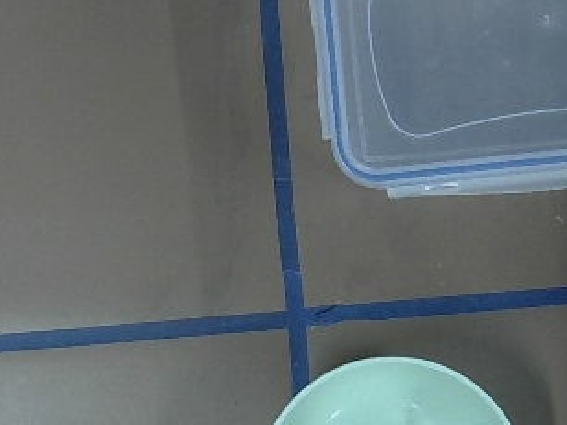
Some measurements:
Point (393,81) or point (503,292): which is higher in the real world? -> It's point (393,81).
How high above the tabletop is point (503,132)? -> It's 7.2 centimetres up.
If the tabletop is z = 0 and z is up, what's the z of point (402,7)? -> Its height is 7.2 centimetres.
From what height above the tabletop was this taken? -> The camera is at 47.3 centimetres.
